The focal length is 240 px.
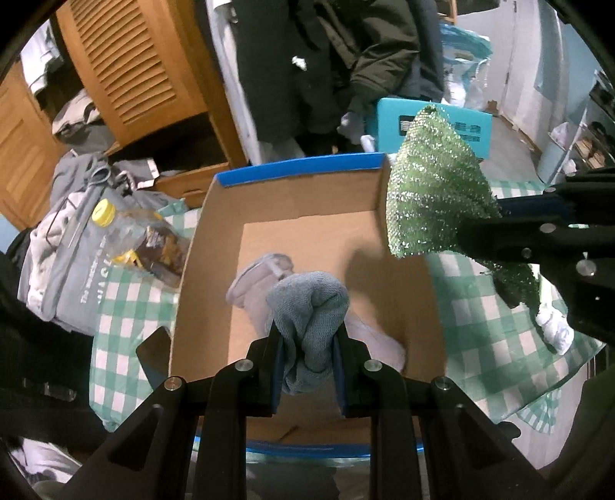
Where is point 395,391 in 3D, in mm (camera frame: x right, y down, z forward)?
(28, 42, 62)

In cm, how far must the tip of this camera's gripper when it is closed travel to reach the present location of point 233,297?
14.8

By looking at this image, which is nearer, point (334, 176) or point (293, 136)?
point (334, 176)

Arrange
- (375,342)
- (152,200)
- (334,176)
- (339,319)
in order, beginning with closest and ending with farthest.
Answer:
(339,319) → (375,342) → (334,176) → (152,200)

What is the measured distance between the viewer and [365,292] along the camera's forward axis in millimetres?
291

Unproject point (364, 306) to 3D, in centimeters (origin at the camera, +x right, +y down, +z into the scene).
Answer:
(7.3, 5.8, 28.3)

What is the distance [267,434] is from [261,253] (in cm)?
24.3

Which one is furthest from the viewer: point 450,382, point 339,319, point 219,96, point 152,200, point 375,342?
point 152,200

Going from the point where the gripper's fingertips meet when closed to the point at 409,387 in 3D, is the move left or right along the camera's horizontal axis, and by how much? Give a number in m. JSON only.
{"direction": "right", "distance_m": 0.037}

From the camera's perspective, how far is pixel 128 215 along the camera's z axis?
0.709 feet

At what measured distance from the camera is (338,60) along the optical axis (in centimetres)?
41.7

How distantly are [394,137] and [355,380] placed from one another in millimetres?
535

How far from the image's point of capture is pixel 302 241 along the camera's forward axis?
34.3 cm

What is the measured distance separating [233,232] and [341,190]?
16.6 centimetres

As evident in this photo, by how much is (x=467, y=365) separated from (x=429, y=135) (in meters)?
0.265

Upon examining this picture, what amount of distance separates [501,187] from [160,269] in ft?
1.971

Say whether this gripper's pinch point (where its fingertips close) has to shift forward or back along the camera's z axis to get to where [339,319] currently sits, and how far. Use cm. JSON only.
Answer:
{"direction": "back", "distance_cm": 2.9}

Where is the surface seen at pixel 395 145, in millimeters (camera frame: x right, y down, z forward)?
(206, -262, 473)

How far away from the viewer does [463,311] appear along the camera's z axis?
0.833 feet

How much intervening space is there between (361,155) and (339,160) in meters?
0.027

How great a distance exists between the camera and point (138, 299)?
1.117 feet

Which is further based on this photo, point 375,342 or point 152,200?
point 152,200

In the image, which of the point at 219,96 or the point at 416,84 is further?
the point at 219,96

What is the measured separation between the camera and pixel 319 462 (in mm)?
193

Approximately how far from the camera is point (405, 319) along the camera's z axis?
23.6 centimetres

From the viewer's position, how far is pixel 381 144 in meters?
0.476

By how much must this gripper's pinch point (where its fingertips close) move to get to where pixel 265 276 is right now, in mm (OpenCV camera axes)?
(-45, -16, 124)
